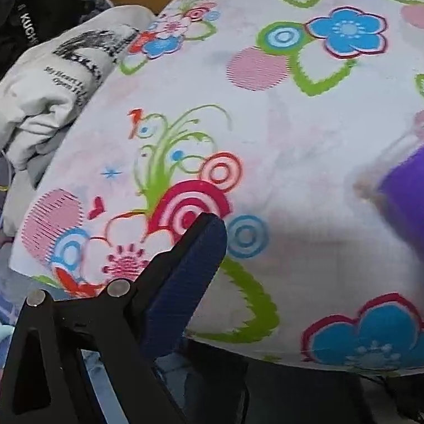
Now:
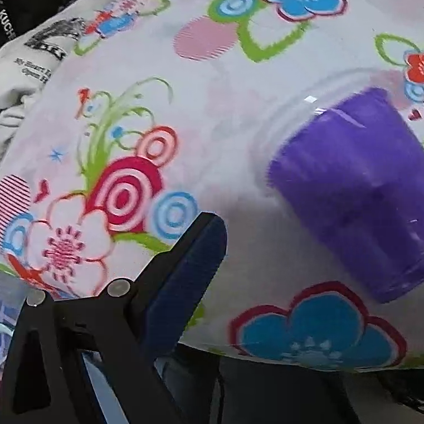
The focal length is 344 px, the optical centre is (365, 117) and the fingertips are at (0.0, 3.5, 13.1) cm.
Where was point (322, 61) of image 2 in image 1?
[371, 98]
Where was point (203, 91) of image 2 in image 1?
[261, 121]
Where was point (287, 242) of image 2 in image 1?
[352, 260]
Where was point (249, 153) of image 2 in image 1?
[312, 182]
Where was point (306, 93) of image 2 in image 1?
[360, 129]
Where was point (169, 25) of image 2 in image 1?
[219, 52]
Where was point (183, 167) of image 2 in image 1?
[249, 192]
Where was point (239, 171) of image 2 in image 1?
[305, 198]
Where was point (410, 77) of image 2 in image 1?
out of view
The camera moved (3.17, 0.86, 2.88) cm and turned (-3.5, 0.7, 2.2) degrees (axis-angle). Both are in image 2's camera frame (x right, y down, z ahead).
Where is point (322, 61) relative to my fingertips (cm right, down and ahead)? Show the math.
In image 1: (371, 98)
Lens distortion: small
With the camera's turn undone = (371, 98) rotated by (3.5, -0.7, -2.2) degrees = (366, 77)
Disparity in x = 366 - 322 = 44 px
Pixels from centre = 366 - 365 = 1 px
Depth = (focal length * move right - pixels from centre * move ahead) / disparity = (344 * 3.17 - 1 * 2.88) / 44 = (1090.48 - 2.88) / 44 = 1087.6 / 44 = 24.7 cm
Right of the camera ~ -3.2 cm
Down from the camera ~ -4.2 cm
From the fingertips = (right, down, depth) - fingertips = (-3.2, -4.2, 24.7) - (0.0, 3.5, 13.1) = (-3.2, -7.7, 11.6) cm
If I closed now, would that point be between the fingertips? no
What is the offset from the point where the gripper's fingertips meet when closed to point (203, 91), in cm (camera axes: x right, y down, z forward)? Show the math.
In image 1: (261, 121)
Lens distortion: too large to triangulate
Estimated depth ~ 21.6 cm
Right of the camera ~ -11.2 cm
Down from the camera ~ -1.8 cm
From the fingertips = (right, down, depth) - fingertips = (-11.2, -1.8, 21.6) - (0.0, 3.5, 13.1) = (-11.2, -5.3, 8.5) cm
If I closed now, would that point be between the fingertips? no
